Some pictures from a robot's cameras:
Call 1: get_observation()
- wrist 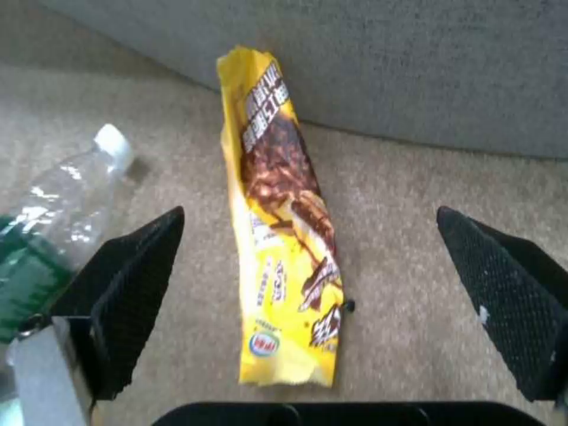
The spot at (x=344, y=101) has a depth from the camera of 9.5in.
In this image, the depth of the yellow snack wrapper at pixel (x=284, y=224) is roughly 8.6in.
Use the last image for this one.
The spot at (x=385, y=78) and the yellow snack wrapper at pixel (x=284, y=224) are 4.3in apart.
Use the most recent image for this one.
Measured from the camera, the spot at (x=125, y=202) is 11.1in away.
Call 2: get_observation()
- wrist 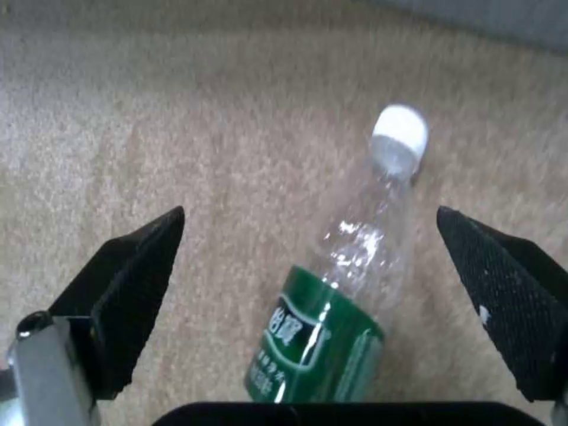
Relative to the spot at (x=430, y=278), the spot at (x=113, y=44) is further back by 3.9in.
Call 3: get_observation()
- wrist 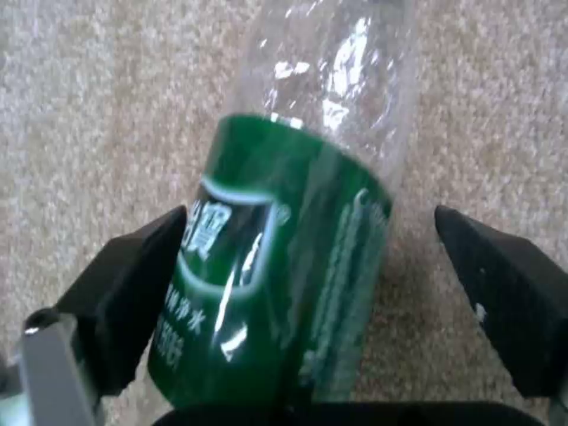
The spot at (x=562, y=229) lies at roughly 4.5in from the camera.
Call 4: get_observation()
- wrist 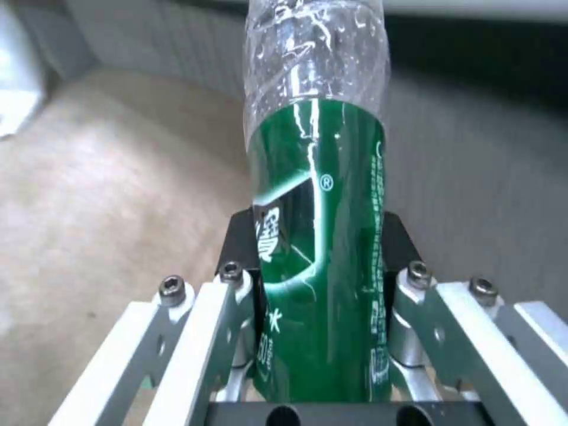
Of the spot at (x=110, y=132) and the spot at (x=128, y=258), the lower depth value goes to the spot at (x=128, y=258).
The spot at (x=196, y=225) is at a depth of 18.8in.
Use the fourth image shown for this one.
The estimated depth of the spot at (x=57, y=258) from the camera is 19.0in.
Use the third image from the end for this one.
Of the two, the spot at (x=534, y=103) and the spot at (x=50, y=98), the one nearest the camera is the spot at (x=534, y=103).
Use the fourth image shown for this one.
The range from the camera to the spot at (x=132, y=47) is 25.4in.
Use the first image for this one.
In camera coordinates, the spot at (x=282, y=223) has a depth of 8.6in.
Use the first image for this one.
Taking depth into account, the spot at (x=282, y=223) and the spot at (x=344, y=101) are 3.7in apart.
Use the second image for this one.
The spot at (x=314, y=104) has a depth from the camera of 9.0in.
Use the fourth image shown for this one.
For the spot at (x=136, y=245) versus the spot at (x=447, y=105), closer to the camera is the spot at (x=447, y=105).
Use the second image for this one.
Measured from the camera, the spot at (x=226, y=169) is 8.9in away.
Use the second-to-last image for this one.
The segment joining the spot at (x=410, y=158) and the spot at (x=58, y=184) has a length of 6.8in.
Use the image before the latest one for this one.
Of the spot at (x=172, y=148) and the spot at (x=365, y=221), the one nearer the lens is the spot at (x=365, y=221).
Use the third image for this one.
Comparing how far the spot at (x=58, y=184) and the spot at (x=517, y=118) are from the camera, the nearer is the spot at (x=517, y=118).
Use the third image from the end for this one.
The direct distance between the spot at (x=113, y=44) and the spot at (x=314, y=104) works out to 8.4in.
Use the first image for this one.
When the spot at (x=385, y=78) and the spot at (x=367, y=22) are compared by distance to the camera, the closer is the spot at (x=367, y=22).
